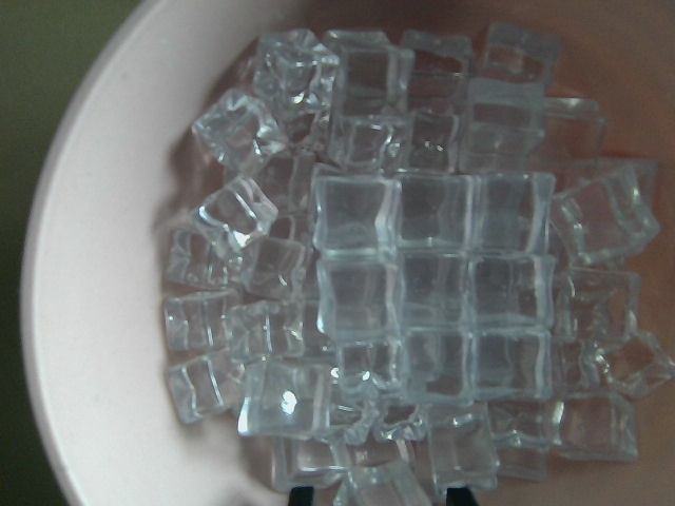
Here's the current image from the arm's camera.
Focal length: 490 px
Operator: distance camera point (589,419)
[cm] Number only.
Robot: 16.7
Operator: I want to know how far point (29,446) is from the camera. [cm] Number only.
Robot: 20.1
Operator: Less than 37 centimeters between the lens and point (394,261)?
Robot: yes
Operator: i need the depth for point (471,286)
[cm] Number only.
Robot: 15.2
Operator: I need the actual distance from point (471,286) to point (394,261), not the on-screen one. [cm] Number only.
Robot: 2.5
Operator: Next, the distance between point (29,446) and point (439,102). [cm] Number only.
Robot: 21.0
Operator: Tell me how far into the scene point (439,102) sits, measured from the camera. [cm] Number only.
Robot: 15.5
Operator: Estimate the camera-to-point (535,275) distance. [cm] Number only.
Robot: 15.5
